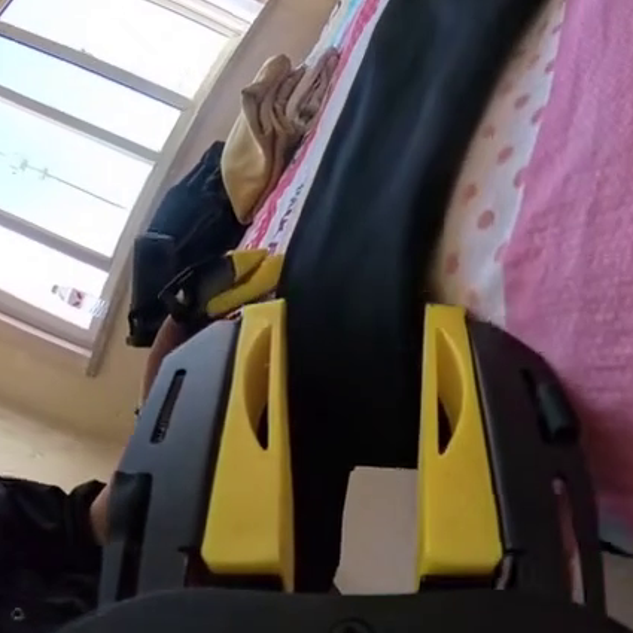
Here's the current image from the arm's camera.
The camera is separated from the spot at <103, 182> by 64.4 in.
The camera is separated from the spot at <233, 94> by 61.9 in.
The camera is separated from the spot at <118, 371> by 61.0 in.
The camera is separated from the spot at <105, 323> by 59.1 in.
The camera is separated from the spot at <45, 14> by 57.2 in.
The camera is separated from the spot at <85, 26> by 60.4 in.
